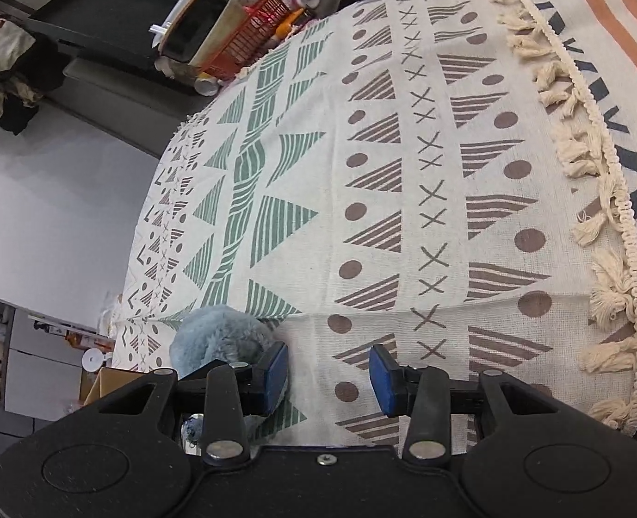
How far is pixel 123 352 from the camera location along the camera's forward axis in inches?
20.61

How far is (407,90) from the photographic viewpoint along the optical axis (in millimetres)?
249

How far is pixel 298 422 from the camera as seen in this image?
0.736 ft

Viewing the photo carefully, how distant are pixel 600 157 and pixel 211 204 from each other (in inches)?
16.06

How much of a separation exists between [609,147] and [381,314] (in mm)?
167

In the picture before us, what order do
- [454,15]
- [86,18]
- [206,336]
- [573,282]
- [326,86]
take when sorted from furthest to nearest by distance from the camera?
[86,18]
[326,86]
[454,15]
[206,336]
[573,282]

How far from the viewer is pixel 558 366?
0.122 m

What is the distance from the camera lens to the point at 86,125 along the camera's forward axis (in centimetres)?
128.0

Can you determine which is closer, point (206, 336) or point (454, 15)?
point (206, 336)

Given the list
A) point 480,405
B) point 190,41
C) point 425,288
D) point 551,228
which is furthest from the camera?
point 190,41

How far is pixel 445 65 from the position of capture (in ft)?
0.760

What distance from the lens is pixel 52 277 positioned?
1127mm

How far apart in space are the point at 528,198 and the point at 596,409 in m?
0.117

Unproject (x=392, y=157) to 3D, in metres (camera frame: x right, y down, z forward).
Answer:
(0.054, -0.075, 0.243)

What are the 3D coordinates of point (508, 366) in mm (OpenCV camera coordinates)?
(90, 51, 142)

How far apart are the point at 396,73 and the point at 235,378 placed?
270mm

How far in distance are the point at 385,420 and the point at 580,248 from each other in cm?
14.4

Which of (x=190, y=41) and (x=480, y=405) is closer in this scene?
(x=480, y=405)

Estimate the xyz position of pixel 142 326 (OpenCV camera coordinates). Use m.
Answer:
(-0.264, 0.098, 0.462)

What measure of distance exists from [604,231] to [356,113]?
8.49 inches

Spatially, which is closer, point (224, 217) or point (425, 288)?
point (425, 288)

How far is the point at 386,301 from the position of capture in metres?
0.202

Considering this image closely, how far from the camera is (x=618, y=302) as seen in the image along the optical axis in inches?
4.33
